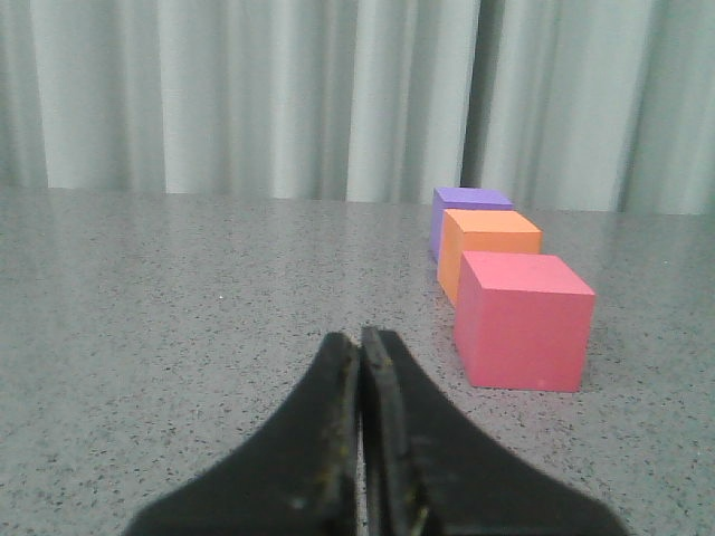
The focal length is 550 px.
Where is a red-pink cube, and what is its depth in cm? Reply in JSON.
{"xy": [525, 307], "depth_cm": 29.1}
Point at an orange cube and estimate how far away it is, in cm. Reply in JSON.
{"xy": [505, 231], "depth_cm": 38.8}
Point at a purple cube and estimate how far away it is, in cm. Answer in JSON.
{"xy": [448, 198], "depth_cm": 48.8}
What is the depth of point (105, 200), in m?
0.646
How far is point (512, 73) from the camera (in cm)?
67.4
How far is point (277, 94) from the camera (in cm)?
67.2
